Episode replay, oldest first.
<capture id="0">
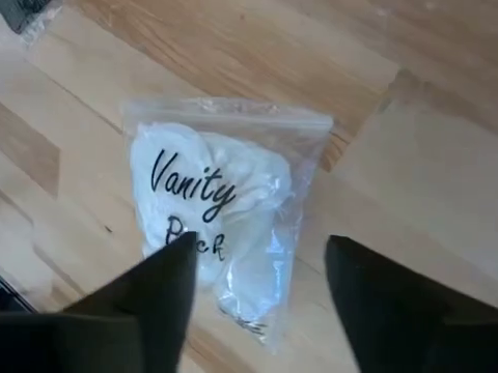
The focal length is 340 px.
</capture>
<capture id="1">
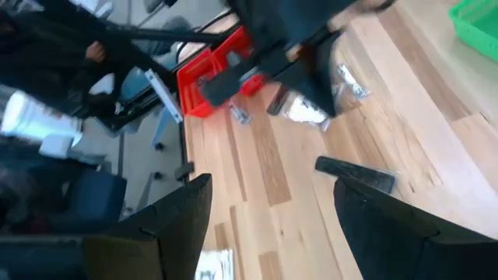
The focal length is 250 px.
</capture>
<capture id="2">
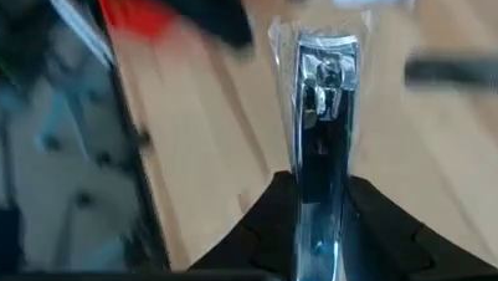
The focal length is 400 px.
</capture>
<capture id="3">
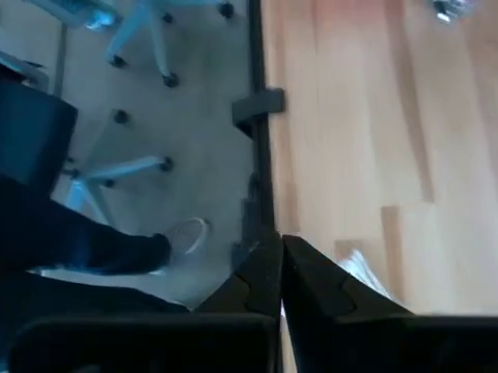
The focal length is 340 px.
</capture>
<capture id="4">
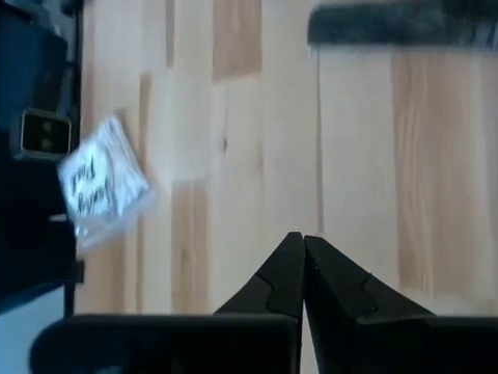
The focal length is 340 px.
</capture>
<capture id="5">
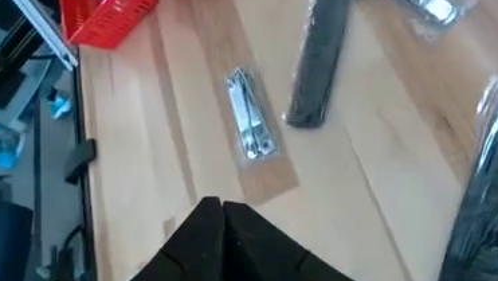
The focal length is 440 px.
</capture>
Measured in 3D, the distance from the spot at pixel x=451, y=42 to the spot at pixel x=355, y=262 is 14.4cm.
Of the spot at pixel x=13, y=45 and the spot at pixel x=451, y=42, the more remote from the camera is the spot at pixel x=13, y=45.
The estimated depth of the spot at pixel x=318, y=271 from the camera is 7.0cm.
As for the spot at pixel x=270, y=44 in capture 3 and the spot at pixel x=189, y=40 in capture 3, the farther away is the spot at pixel x=189, y=40 in capture 3.
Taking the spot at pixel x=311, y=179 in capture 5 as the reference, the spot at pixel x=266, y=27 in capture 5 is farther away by 6.3cm.
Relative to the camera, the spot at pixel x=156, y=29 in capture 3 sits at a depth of 150.4cm.
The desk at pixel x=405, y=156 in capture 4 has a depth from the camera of 17.9cm.
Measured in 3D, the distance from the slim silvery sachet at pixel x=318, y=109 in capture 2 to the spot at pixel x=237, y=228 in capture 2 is 3.7cm.
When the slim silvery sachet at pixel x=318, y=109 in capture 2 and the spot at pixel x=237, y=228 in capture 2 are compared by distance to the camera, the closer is the spot at pixel x=237, y=228 in capture 2.
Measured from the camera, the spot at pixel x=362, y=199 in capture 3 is 30.4cm away.
